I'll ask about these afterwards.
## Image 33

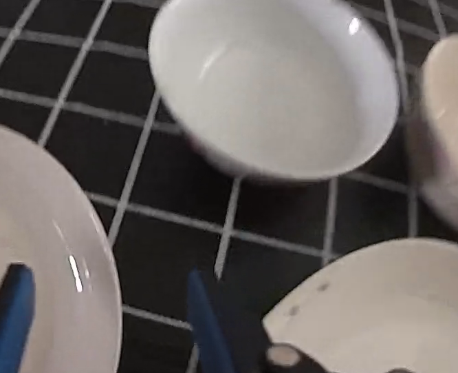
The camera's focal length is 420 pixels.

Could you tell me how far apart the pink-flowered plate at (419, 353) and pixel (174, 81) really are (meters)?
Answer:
0.166 metres
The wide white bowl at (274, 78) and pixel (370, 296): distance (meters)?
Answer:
0.115 metres
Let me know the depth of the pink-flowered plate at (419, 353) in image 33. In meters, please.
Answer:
0.171 metres
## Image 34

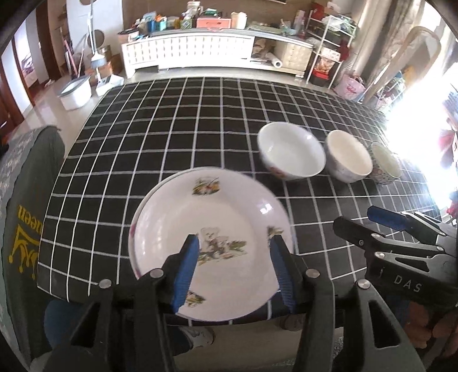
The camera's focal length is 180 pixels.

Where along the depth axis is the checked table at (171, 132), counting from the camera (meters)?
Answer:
0.326 metres
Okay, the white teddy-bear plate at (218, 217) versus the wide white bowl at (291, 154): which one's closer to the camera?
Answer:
the white teddy-bear plate
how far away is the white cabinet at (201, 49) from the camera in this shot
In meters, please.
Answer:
1.187 metres
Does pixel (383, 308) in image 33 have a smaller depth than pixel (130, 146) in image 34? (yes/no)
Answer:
yes
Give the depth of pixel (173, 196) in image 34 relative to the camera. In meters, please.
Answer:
0.221 metres
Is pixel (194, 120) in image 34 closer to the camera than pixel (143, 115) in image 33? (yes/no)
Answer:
no
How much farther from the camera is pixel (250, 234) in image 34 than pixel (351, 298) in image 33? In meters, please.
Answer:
0.059 metres
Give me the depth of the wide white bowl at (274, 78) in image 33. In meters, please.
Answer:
0.211 metres
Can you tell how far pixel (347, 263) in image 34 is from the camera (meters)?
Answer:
0.222 metres
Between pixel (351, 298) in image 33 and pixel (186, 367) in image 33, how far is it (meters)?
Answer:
0.072 metres
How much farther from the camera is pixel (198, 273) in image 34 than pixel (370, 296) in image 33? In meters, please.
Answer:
0.027 metres
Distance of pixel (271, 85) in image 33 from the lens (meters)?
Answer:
0.210 metres
